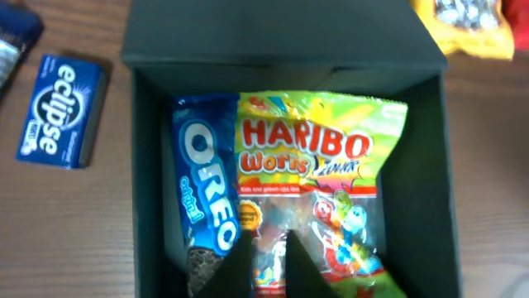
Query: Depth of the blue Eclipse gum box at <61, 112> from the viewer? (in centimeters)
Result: 18.4 cm.
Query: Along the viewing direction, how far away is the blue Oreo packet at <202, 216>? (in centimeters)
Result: 17.4 cm.
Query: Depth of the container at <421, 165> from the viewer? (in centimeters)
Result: 19.6 cm.
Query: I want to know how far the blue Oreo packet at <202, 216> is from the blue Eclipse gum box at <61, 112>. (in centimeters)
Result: 12.2 cm.
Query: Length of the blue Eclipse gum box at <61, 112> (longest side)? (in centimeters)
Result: 7.7 cm.
